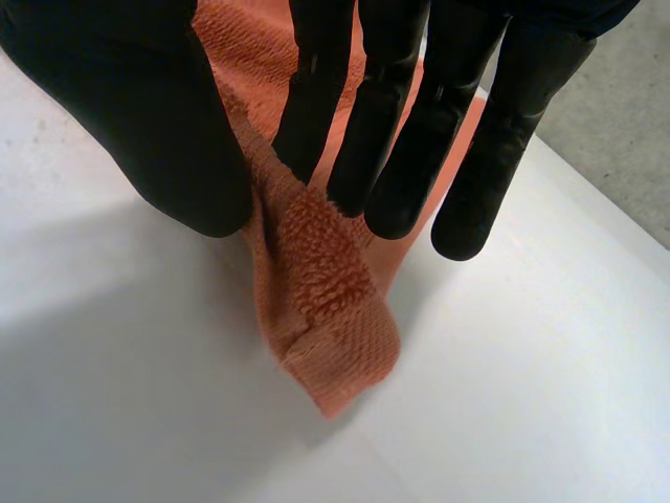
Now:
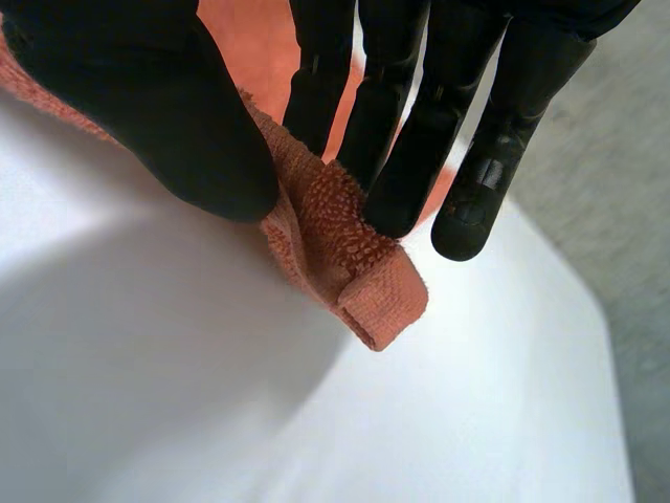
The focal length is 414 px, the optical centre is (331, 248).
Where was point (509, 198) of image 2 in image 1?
[629, 222]
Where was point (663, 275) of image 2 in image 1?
out of view
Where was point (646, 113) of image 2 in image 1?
out of view
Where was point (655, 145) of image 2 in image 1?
out of view
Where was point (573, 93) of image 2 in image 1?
out of view
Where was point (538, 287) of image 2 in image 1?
out of view
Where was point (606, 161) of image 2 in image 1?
out of view
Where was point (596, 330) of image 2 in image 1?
out of view
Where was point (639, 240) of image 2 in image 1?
out of view
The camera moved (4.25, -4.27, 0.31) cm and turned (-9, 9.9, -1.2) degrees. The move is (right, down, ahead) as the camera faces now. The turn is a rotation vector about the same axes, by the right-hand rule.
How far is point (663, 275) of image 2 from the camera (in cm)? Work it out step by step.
In image 1: out of view, so can't triangulate
Estimated depth ≈ 51.2 cm
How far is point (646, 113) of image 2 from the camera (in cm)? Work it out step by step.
In image 1: out of view, so can't triangulate
Estimated depth ≈ 45.8 cm
